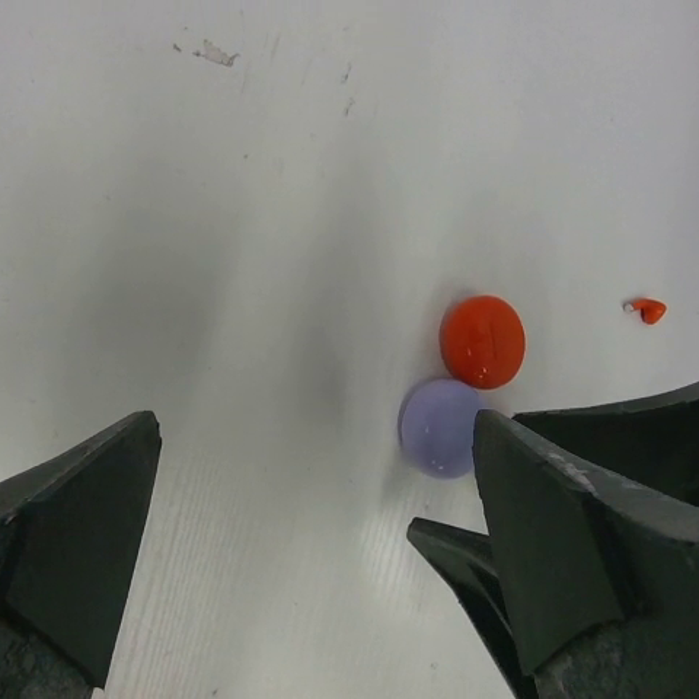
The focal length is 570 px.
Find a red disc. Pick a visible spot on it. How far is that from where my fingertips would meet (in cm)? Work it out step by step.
Where the fingertips would meet: pixel (312, 421), depth ~ 14.9 cm
Red disc: pixel (482, 341), depth ~ 28.5 cm
Ahead = object depth - fingertip depth = 28.5 - 14.9 = 13.6 cm
Right of the fingertips ~ 8.3 cm
Down from the fingertips ~ -2.3 cm
Distance = sqrt(ahead**2 + right**2 + down**2) = sqrt(13.6**2 + 8.3**2 + (-2.3)**2) = 16.1 cm
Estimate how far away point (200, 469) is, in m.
0.23
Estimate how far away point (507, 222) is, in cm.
32.5
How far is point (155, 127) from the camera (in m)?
0.23
